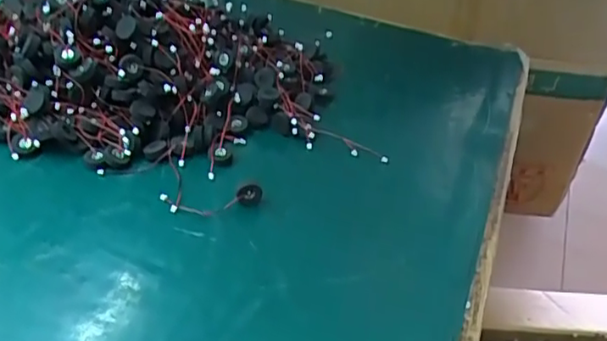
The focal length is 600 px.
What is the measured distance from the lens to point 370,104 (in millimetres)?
642

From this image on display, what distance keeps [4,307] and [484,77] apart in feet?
2.068

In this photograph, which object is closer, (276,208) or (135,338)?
(135,338)

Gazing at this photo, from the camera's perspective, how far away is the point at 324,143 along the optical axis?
22.00 inches

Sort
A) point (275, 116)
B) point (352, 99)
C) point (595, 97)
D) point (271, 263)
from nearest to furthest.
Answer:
point (271, 263), point (275, 116), point (352, 99), point (595, 97)

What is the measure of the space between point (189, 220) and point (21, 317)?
0.436ft

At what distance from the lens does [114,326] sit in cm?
38.3

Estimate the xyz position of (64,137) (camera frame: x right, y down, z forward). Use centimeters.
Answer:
(-20.1, -2.7, 50.5)

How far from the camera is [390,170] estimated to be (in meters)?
0.540

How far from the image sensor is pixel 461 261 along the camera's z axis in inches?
17.98

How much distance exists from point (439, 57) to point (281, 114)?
0.311 meters

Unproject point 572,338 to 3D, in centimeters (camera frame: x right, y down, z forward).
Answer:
(45.0, 28.1, 100.7)

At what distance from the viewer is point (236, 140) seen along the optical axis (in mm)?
555

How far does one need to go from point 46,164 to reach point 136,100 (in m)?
0.092

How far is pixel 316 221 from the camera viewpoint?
1.569 feet

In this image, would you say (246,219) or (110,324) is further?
(246,219)

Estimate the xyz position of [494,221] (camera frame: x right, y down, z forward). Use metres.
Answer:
(0.162, 0.043, 0.510)

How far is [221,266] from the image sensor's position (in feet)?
1.399

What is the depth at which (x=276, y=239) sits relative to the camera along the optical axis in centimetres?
45.6

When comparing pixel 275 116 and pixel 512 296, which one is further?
pixel 512 296

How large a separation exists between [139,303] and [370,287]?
0.161 m

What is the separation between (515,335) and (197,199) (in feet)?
2.356

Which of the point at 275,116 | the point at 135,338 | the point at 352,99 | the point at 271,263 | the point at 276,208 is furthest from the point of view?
the point at 352,99
